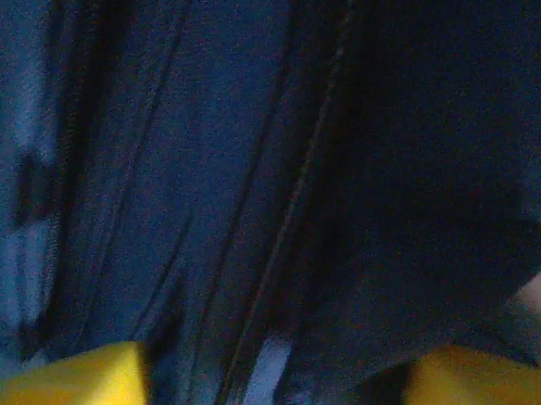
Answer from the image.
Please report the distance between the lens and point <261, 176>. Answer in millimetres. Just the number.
80
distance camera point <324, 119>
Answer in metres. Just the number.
0.075
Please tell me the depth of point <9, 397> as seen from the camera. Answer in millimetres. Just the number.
68
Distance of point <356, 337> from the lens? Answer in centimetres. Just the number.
7.9
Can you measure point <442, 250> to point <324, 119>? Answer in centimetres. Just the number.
3.1
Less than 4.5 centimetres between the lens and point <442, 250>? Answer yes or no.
no
